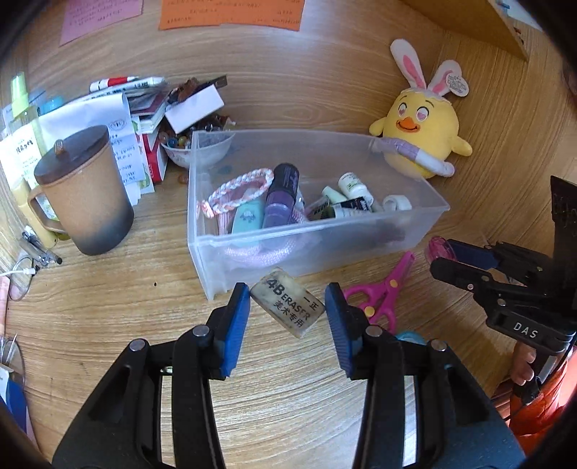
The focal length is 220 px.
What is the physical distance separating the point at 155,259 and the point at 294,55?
346 millimetres

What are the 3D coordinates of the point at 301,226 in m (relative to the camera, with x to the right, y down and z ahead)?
(0.009, -0.005, 0.142)

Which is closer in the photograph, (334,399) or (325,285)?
(334,399)

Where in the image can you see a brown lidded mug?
(87, 195)

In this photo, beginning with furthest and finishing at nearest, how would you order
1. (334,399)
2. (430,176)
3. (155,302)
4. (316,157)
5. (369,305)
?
(430,176), (316,157), (369,305), (155,302), (334,399)

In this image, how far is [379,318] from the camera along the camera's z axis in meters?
0.182

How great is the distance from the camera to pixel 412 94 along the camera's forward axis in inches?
11.51

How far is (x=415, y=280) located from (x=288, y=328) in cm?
17.8

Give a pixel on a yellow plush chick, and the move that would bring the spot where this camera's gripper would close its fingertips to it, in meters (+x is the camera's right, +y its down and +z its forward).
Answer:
(422,134), offset (0.223, -0.201, 0.162)

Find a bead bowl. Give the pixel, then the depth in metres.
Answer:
(179, 152), 0.237 metres

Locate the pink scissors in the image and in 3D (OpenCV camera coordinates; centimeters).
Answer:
(386, 289), at (9.6, 5.4, 19.9)

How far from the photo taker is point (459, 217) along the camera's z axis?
0.328 metres

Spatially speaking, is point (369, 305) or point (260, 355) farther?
point (369, 305)

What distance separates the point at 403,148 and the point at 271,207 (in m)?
0.267

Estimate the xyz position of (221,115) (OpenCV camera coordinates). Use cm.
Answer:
(-10.6, -18.9, 30.7)

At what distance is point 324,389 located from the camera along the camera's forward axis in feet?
0.450

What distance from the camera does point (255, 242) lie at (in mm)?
136

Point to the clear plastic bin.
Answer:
(426,217)

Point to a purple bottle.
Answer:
[281,195]

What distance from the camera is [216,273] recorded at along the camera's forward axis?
0.503 feet

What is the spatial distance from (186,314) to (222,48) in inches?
13.44

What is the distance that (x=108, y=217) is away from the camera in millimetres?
163

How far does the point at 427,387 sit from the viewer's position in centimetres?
5.1
